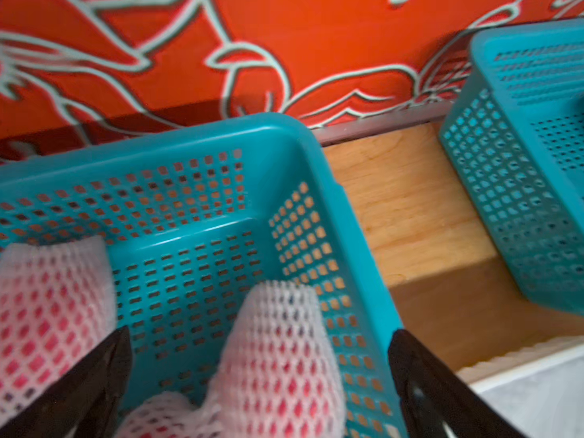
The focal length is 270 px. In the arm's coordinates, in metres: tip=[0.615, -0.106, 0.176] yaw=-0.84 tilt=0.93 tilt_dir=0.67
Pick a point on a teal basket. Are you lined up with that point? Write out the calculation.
Teal basket: at (553, 191)
Spot straight below the gripper: (252, 338)
Offset right in the image ≈ 0.218 m
Offset up in the image ≈ 0.089 m
Image right, in the arm's axes = (cos(yaw), sin(yaw)) = (cos(-0.84), sin(-0.84)) = (0.667, -0.745)
Image up, in the arm's axes = (-sin(yaw), cos(yaw)) = (0.745, 0.667)
Move = offset right * image right + offset up * image up = 0.218 * (0.667, -0.745) + 0.089 * (0.745, 0.667) = (0.212, -0.103) m
New position = tip + move = (0.615, -0.106) + (0.212, -0.103) = (0.827, -0.209) m
Length of the move = sqrt(0.212^2 + (-0.103)^2) = 0.236 m
Lined up (within 0.02 m)? 0.236 >= 0.02, so no
